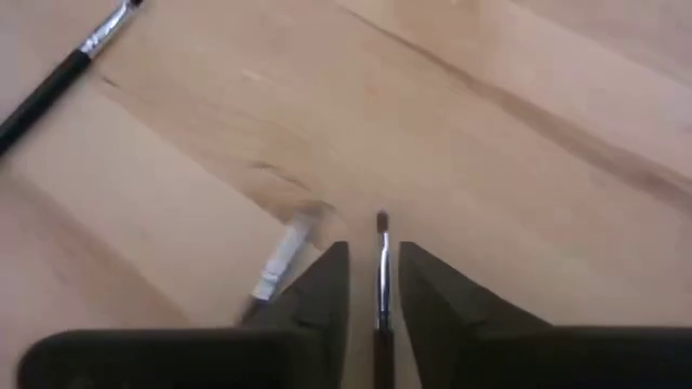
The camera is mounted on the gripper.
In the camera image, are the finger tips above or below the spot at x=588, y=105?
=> below
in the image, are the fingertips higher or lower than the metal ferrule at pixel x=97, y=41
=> lower
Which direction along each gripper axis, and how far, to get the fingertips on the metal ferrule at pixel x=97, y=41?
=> 0.114 meters left, 0.065 meters up and 0.064 meters forward
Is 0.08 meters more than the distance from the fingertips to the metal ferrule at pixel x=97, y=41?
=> nope
